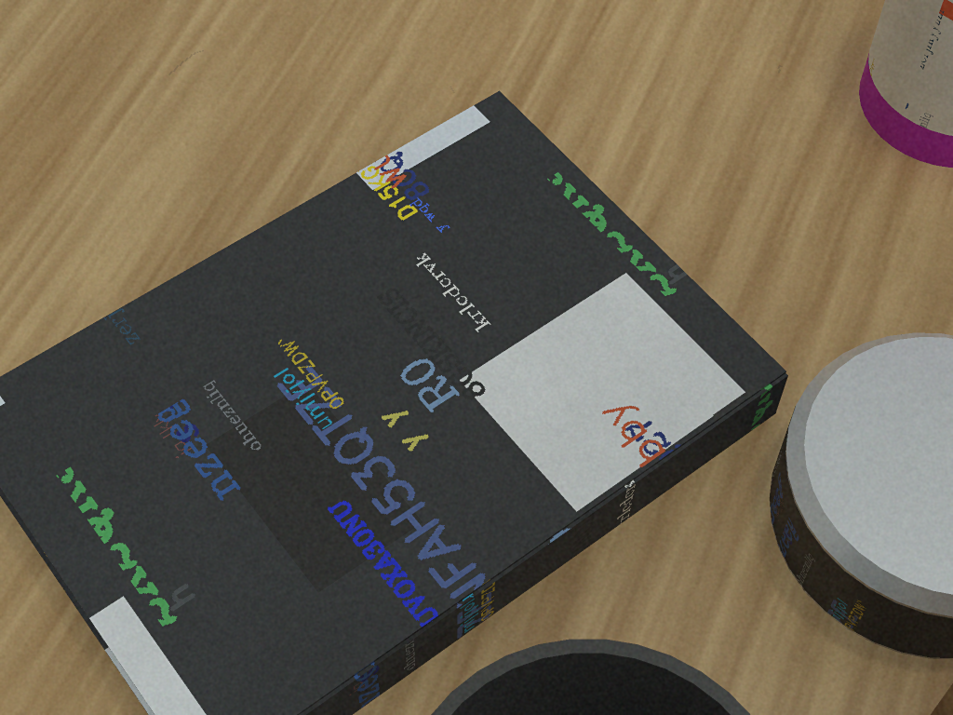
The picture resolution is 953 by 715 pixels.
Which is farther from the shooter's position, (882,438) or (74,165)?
(74,165)

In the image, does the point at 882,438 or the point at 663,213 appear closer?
the point at 882,438

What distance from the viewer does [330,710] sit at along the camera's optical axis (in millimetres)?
397

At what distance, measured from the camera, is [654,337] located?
1.468 feet

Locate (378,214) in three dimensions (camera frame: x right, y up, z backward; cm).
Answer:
(-2.9, 4.2, -47.0)

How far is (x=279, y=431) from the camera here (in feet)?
1.410

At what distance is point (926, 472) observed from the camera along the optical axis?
41.0 centimetres

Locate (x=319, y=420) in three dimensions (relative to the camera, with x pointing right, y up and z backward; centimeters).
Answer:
(-4.3, -1.7, -43.2)

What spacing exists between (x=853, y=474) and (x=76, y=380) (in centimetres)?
21.1

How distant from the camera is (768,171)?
50.9 cm

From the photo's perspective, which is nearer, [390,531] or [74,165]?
[390,531]

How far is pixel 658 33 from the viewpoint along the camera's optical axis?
1.775 feet

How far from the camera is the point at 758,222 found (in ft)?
1.633

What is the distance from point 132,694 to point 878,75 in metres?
0.296

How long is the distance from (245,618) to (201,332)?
8.9 cm

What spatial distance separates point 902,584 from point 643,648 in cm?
11.0

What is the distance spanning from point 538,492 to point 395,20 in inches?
7.87

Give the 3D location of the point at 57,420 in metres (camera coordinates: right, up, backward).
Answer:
(-0.114, -0.017, -0.431)

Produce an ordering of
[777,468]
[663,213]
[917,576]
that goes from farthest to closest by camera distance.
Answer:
[663,213]
[777,468]
[917,576]

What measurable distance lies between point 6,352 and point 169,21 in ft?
0.456

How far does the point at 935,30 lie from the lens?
1.540 ft

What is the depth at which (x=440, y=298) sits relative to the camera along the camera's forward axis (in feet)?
1.490

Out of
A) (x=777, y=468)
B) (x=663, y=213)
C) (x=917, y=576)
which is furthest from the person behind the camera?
(x=663, y=213)
